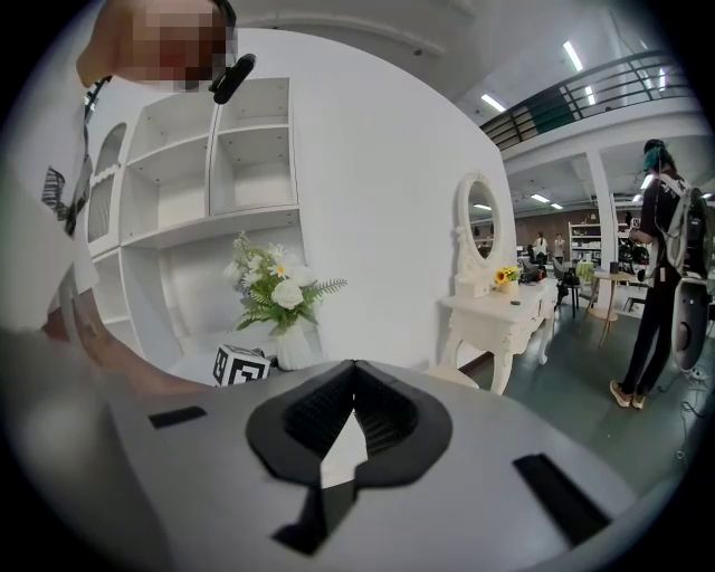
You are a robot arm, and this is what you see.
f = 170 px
In the actual world, point [368, 134] is how far from the white dressing table at [496, 308]? Give it in inches. Digits only.

46.5

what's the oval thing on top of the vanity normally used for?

It's a mirror, normally used for looking at yourself while getting ready.

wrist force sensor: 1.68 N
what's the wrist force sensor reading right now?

The wrist force sensor reads 1.68 N.

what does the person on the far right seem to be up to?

They're standing with bulky gear on their back, but the exact task isn't clear from this frame.

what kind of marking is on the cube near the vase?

It has a black and white blocky pattern like a fiducial marker.

From this vantage point, how far off is point [406, 330]? Give it in inches. Digits only.

39.2

